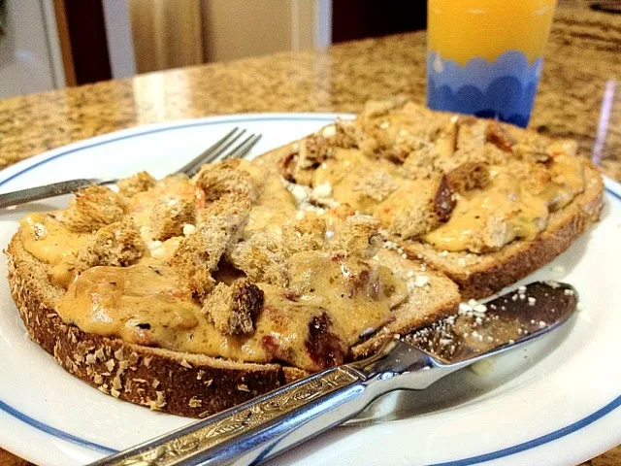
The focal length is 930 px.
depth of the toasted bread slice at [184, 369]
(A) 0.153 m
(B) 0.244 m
(B) 0.244 m

